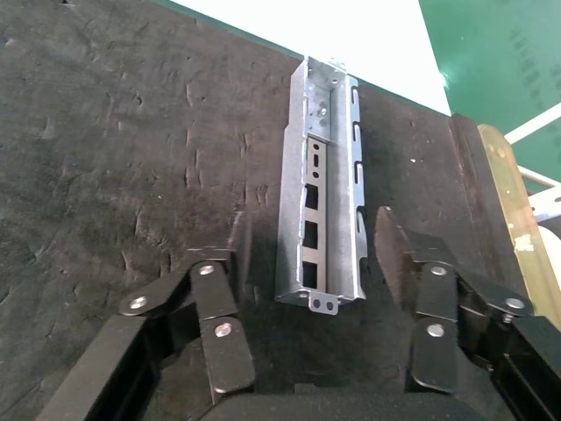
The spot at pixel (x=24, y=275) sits 12.6 centimeters from the camera.
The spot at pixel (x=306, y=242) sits 17.9 centimeters from the camera.
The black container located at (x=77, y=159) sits 14.8 centimeters from the camera.
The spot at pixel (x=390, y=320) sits 19.1 centimeters from the camera.
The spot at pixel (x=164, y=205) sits 15.8 centimeters from the camera.
